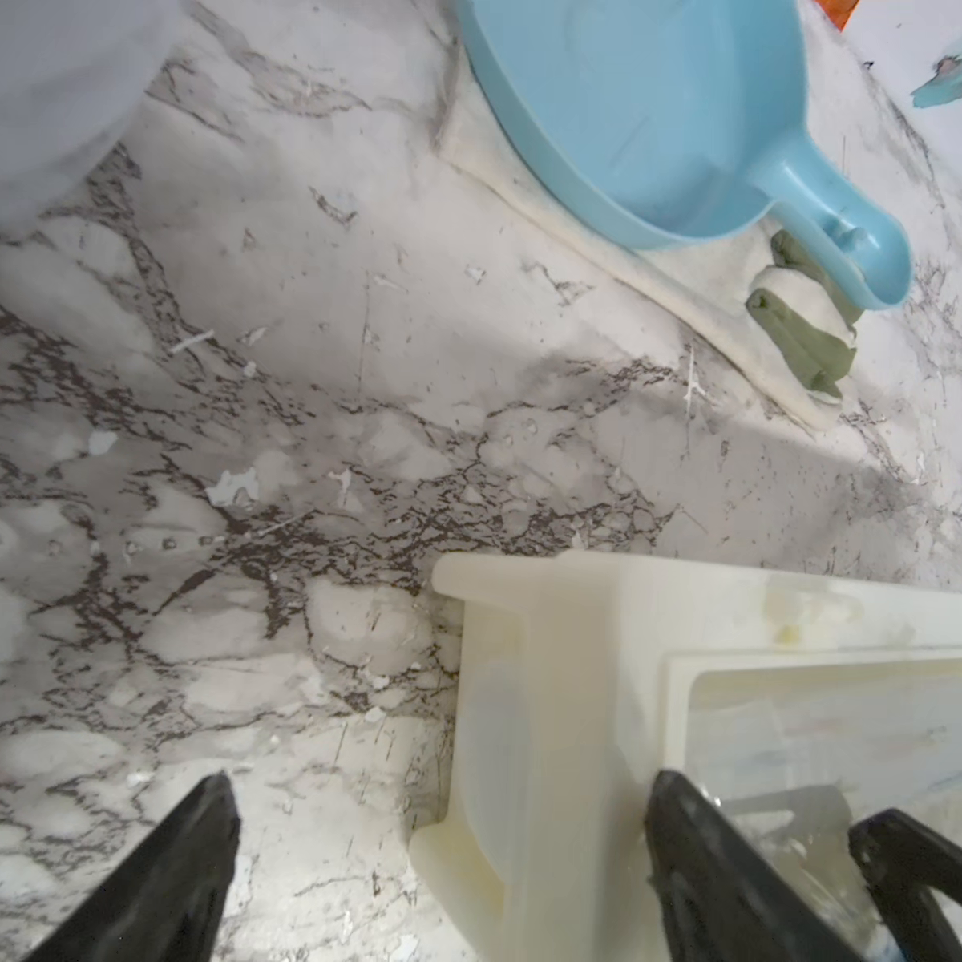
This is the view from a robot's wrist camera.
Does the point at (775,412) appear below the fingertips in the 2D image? No.
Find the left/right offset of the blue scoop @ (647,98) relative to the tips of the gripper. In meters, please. Looks like 0.082 m to the right.
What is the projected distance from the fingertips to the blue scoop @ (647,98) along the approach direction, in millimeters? 184 mm or so.
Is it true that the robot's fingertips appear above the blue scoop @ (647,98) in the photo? No.
